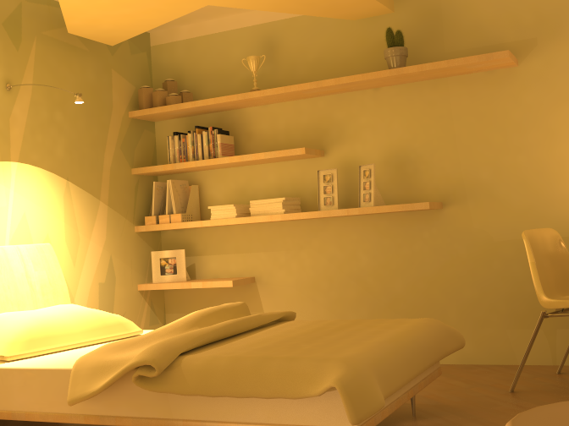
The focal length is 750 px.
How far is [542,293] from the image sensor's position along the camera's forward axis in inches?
142

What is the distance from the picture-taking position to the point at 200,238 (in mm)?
5327

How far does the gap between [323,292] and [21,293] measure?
186 cm

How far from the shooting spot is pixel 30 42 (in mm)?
4445

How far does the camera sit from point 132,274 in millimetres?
5158

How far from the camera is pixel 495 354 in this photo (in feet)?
14.5

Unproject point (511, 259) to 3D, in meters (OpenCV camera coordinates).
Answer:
(1.33, 0.27, 4.37)

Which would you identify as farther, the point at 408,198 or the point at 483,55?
the point at 408,198

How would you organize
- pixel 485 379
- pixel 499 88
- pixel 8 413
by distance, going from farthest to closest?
pixel 499 88 → pixel 485 379 → pixel 8 413

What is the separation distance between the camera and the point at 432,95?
180 inches

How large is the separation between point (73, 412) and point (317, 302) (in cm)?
220

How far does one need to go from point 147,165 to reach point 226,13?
1.22 metres

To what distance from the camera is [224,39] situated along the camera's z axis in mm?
5234

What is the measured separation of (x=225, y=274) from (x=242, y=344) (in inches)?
87.8

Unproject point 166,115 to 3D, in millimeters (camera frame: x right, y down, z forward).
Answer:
(-826, -685, 5246)

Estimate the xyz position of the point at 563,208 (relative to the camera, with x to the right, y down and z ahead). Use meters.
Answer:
(1.59, -0.03, 4.24)

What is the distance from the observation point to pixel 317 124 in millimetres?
4922

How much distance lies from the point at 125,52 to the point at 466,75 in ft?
7.76

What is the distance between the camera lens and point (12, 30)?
14.2 feet

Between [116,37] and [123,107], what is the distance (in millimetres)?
621

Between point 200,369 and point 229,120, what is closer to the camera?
point 200,369

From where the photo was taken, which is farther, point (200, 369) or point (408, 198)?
point (408, 198)

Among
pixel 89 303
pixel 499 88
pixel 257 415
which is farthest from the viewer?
pixel 89 303
